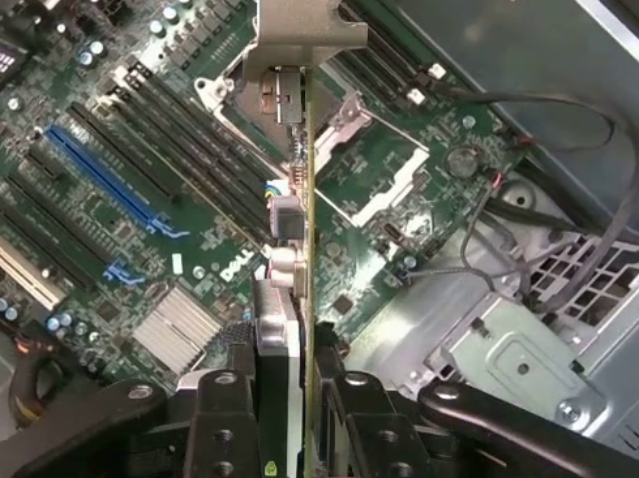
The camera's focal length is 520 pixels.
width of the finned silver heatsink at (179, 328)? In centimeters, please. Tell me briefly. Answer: The width of the finned silver heatsink at (179, 328) is 4 centimetres.
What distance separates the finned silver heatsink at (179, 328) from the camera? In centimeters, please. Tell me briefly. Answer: The z-distance from the camera to the finned silver heatsink at (179, 328) is 34 centimetres.
